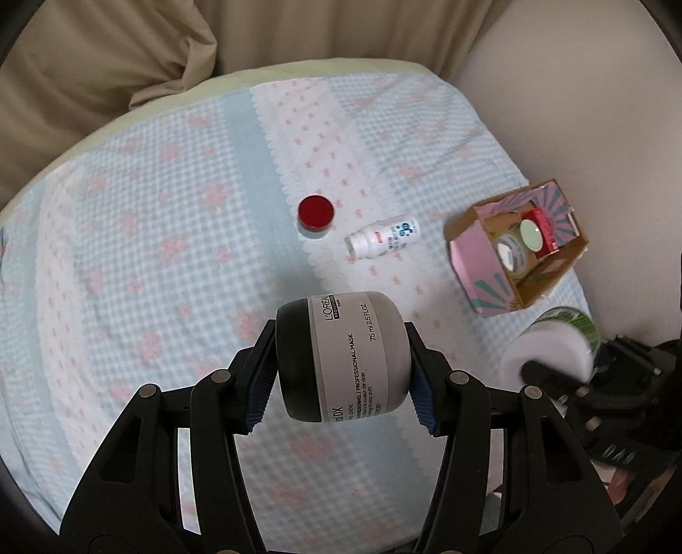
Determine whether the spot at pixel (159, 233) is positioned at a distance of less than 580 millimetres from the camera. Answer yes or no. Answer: yes
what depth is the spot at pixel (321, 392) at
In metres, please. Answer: 0.086 metres
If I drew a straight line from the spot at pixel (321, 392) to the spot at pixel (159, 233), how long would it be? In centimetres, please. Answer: 39.2 centimetres
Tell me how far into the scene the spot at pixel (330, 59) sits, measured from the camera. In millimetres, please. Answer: 578 millimetres
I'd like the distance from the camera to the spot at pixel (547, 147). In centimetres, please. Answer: 54.5 centimetres
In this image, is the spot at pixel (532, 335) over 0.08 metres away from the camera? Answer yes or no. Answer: yes
